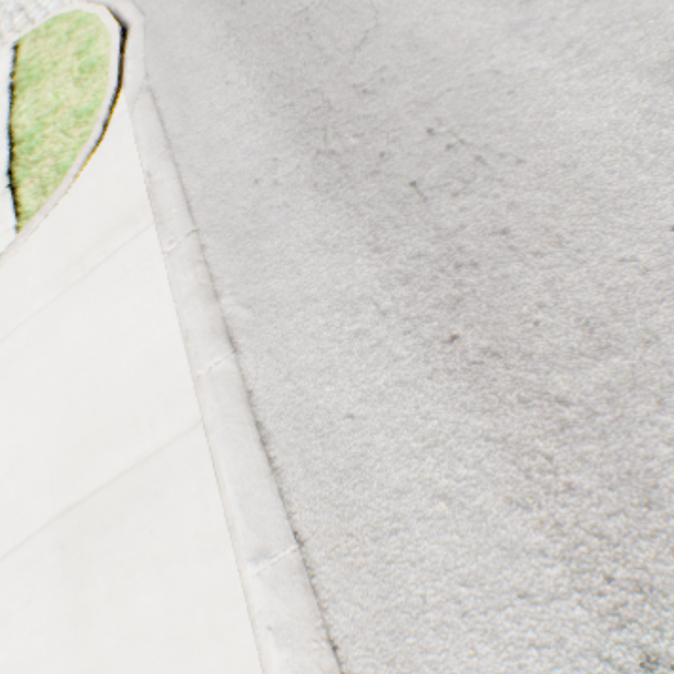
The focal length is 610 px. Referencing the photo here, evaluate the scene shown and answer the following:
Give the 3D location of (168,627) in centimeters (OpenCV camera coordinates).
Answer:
(-95, 156, 354)

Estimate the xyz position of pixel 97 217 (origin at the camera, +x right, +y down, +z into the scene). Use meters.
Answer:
(-2.39, -1.20, 5.75)

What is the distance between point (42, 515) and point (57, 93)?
5.75 metres

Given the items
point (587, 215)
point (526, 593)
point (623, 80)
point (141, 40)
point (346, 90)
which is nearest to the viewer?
point (526, 593)

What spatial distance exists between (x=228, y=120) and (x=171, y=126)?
828mm

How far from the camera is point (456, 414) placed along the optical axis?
10.8ft

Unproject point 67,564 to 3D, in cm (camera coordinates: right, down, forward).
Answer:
(-176, 144, 405)

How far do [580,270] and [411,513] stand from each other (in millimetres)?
1513

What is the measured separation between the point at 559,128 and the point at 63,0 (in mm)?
9484

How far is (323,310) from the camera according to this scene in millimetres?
3955

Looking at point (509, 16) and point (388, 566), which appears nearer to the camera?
point (388, 566)

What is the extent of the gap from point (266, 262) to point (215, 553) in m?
1.92

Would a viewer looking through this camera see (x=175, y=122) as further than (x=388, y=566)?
Yes

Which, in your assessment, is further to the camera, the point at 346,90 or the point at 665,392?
the point at 346,90

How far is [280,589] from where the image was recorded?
3.35 m

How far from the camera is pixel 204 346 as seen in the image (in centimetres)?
433

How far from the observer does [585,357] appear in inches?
122

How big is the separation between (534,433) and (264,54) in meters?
4.42

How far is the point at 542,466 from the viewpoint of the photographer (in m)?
3.00

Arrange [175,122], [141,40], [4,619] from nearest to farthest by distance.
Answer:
[4,619] < [175,122] < [141,40]

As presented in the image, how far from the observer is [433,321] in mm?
3551

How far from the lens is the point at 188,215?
5.06m

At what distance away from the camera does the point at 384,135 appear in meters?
4.34
